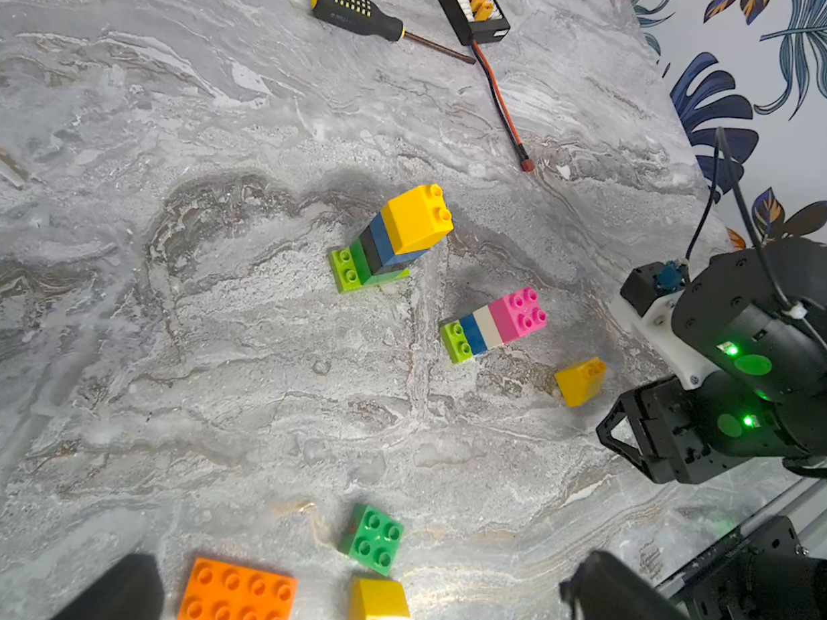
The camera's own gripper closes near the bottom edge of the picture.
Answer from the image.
(1) How much approach distance remains between the fingertips and the yellow brick at column 418, row 219, in mm? Number only.
Solution: 227
(2) What's the move from fingertips to the long orange plastic brick at column 236, row 598, per gripper axis, in mm? Number only. Count right and down and forward as positive.
Solution: (-79, +165, +104)
(3) In the left-right direction, how far is the yellow brick at column 418, row 219 from the fingers, in mm? Number only. Count right as positive.
Solution: +31
(4) In the gripper's frame of reference, is the yellow brick at column 418, row 219 up or down from the jaws' axis, and how much, in mm? Number only. Use signs: + is down.
Solution: -14
